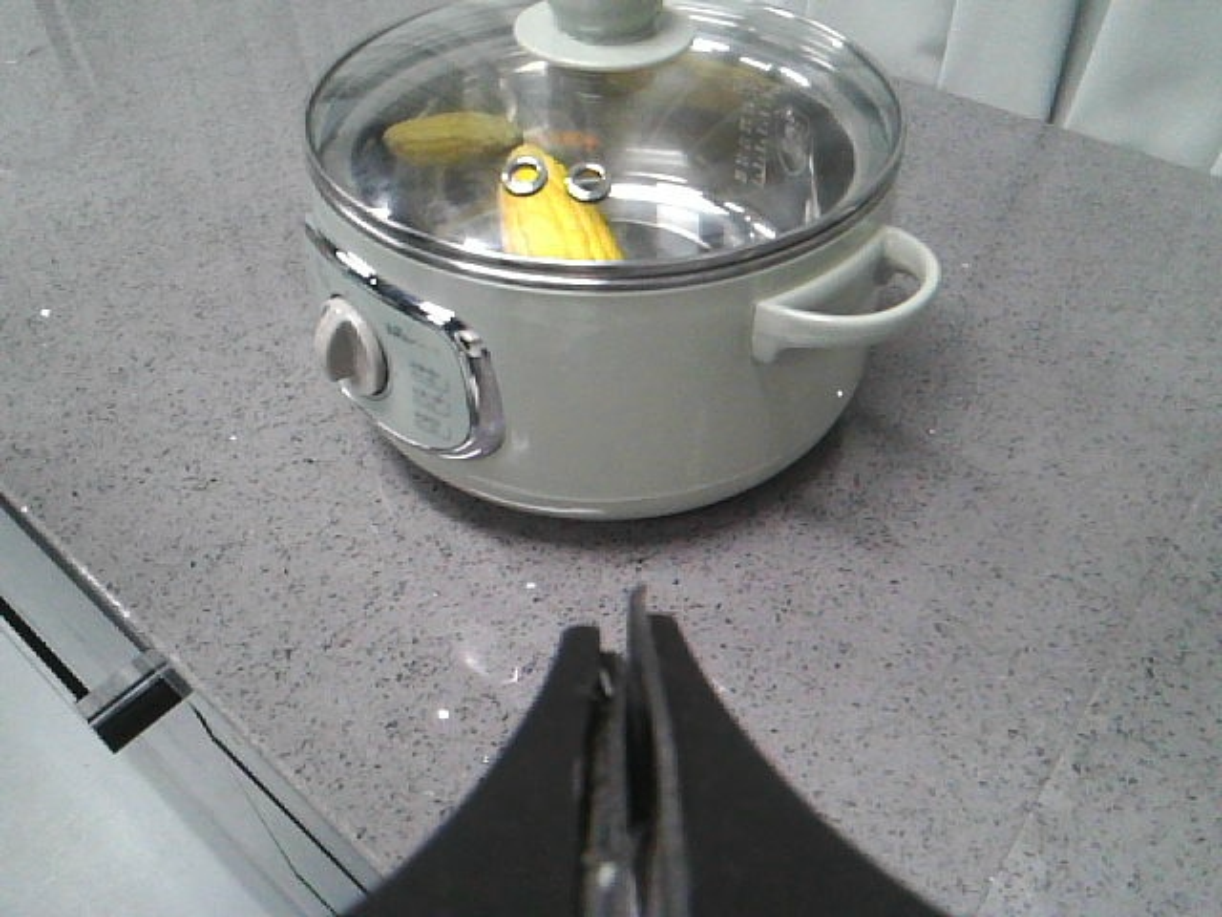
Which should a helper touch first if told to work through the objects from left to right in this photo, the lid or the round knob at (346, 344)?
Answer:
the round knob
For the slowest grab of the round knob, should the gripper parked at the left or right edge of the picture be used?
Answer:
right
